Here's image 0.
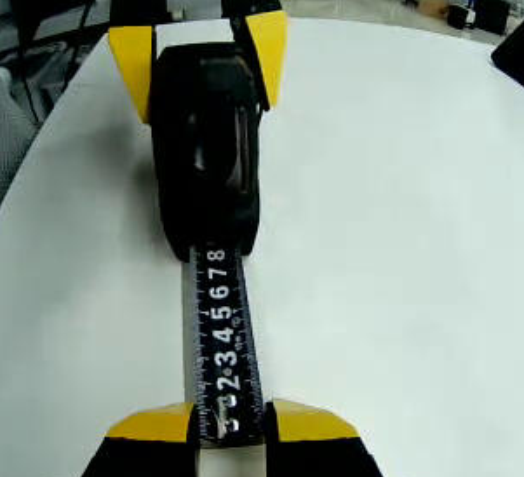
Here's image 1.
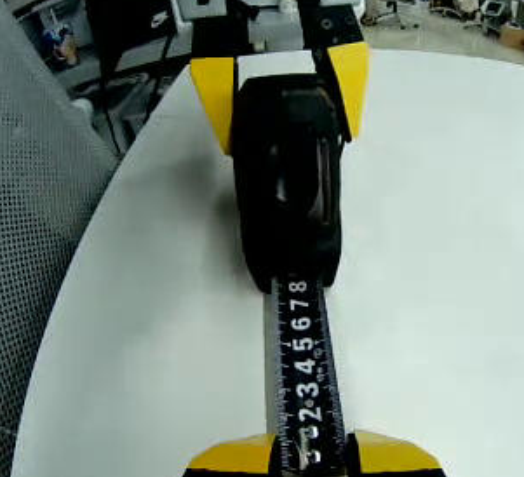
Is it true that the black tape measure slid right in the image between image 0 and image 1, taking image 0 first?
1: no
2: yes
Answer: 2
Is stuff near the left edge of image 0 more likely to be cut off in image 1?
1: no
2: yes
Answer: 1
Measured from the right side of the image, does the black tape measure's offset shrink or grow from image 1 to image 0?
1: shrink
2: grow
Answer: 2
